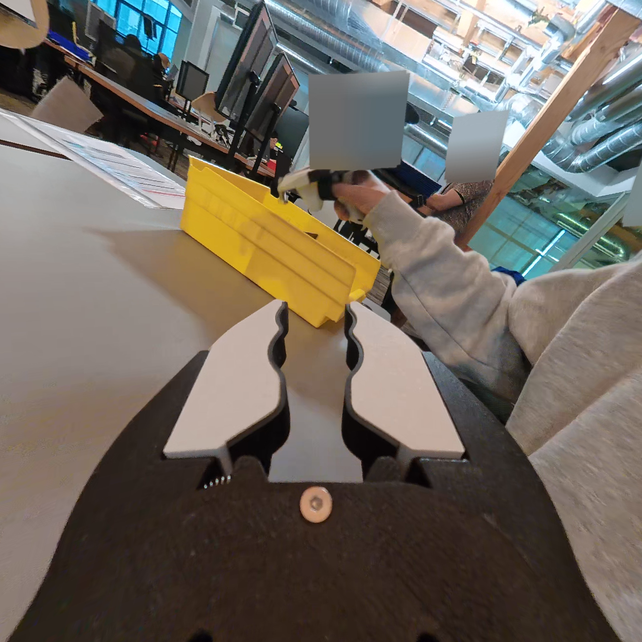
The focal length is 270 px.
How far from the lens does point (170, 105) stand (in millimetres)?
3032

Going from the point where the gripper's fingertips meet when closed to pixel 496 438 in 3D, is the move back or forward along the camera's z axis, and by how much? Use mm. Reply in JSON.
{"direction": "back", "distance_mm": 79}

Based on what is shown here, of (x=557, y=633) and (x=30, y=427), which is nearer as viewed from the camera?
(x=557, y=633)

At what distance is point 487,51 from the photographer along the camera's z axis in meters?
3.301

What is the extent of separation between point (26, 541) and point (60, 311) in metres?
0.146

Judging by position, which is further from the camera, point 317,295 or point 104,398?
point 317,295

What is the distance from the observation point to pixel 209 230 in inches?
15.39

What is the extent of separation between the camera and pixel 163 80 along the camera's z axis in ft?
10.304

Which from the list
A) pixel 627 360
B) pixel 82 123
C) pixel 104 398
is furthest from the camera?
pixel 82 123

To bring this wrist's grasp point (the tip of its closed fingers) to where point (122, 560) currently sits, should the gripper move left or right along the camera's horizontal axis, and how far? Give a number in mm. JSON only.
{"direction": "left", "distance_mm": 30}

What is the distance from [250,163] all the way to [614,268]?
10.881 ft

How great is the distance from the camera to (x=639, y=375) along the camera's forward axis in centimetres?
21.7

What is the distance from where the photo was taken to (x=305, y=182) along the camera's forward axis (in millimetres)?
384

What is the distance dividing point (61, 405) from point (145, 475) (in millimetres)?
132

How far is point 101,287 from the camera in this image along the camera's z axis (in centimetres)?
23.0

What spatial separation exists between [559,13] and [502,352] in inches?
120.74

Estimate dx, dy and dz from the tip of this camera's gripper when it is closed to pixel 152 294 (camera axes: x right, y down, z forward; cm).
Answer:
(-15.9, -1.6, 11.2)

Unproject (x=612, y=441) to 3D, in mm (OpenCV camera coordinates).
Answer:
(226, 93, 208)

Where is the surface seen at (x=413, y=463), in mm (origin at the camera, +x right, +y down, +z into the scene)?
(21, 33, 62)

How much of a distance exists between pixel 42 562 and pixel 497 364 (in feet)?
1.450

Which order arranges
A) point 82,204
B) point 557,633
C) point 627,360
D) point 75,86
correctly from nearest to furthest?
1. point 557,633
2. point 627,360
3. point 82,204
4. point 75,86

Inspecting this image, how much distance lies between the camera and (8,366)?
0.478 ft

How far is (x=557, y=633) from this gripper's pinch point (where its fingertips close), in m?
0.124

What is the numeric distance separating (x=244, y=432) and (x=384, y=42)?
5274 millimetres

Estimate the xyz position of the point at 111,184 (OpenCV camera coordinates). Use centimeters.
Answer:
(-33.1, -21.6, 42.5)

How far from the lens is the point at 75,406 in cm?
14.7

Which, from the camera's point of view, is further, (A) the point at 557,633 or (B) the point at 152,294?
(B) the point at 152,294
